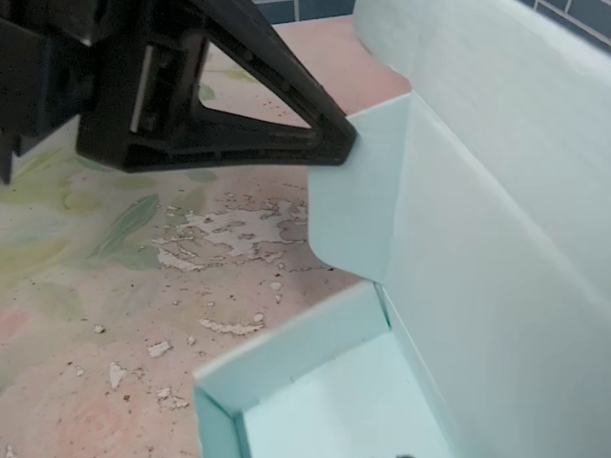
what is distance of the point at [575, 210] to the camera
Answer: 91 millimetres, roughly.
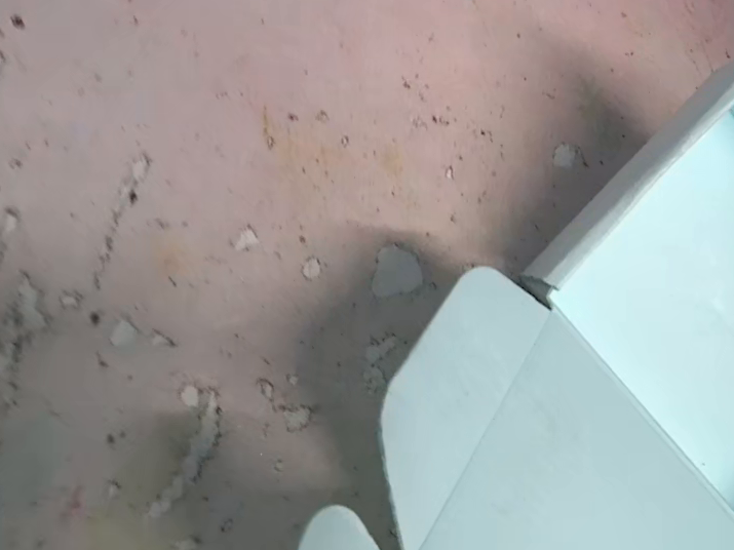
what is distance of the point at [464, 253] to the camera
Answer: 267 millimetres, roughly.
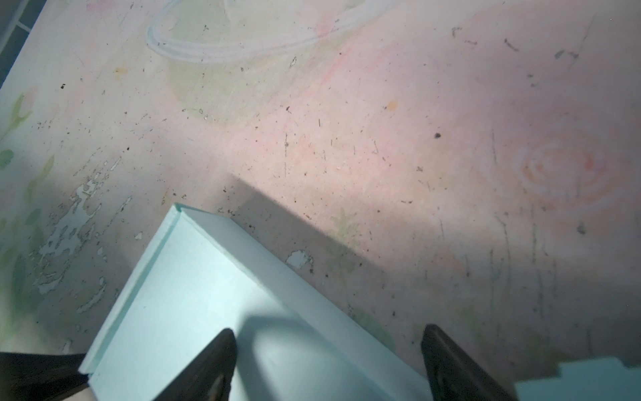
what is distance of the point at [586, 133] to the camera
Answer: 108 millimetres, roughly.
